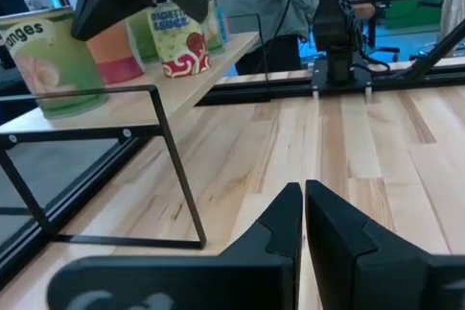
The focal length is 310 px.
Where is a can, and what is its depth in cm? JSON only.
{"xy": [180, 44], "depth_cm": 36.9}
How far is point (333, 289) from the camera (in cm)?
7.3
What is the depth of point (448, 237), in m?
0.303
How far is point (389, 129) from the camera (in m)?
0.498
